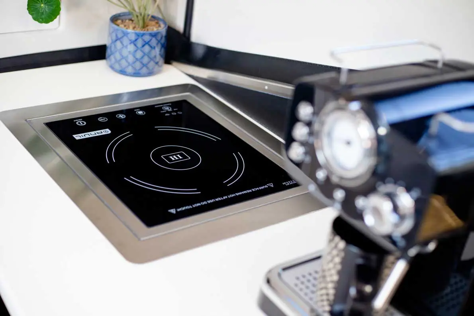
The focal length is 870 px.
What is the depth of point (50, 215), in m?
1.160
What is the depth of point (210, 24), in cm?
154.0
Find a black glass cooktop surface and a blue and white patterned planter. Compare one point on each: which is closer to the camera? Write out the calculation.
Black glass cooktop surface: pixel (170, 161), depth ~ 130.4 cm
Blue and white patterned planter: pixel (135, 48), depth ~ 149.0 cm
Compare the depths: 130.4 < 149.0
Closer: black glass cooktop surface
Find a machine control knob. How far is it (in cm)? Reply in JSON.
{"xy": [389, 210], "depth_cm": 85.1}
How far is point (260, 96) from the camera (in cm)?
143.5
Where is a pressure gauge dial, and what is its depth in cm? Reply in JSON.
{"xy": [345, 144], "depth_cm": 87.8}
